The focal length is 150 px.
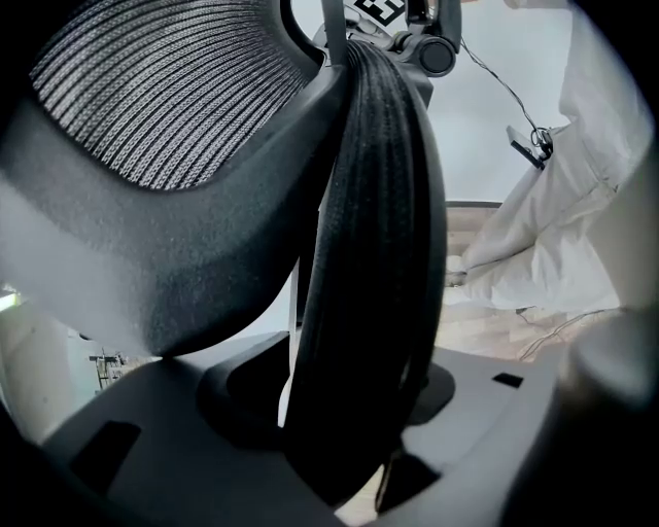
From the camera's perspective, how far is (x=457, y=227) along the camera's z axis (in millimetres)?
826

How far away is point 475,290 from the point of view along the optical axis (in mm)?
709

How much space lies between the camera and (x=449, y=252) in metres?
0.81

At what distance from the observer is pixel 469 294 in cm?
71.8

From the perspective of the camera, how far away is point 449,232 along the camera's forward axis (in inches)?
33.03
